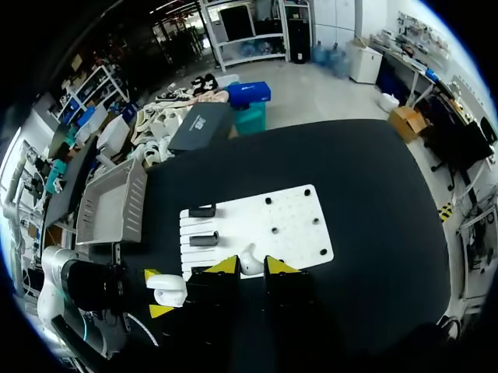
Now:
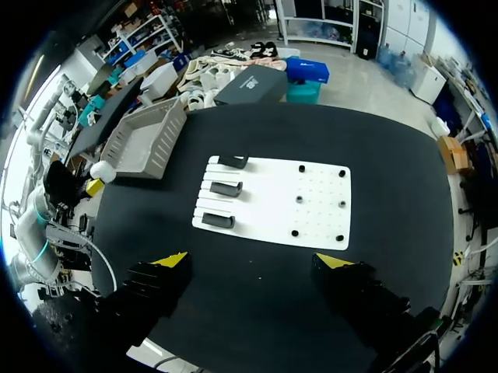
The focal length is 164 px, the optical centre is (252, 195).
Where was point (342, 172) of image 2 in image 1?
[307, 191]
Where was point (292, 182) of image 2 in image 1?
[263, 215]
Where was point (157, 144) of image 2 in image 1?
[128, 210]
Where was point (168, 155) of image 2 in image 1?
[140, 217]
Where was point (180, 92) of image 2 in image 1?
[135, 145]
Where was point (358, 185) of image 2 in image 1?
[325, 198]
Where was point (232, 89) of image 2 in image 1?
[183, 134]
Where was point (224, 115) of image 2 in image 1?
[182, 166]
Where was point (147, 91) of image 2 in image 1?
[104, 149]
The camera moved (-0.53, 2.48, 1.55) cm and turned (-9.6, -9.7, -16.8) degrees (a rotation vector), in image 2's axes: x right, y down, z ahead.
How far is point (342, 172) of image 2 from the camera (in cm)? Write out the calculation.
Match in image 1: (307, 191)
Lens distortion: too large to triangulate
Depth ~ 27.6 cm
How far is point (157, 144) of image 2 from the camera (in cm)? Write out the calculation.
Match in image 1: (128, 210)
Lens distortion: too large to triangulate
Depth ~ 34.2 cm
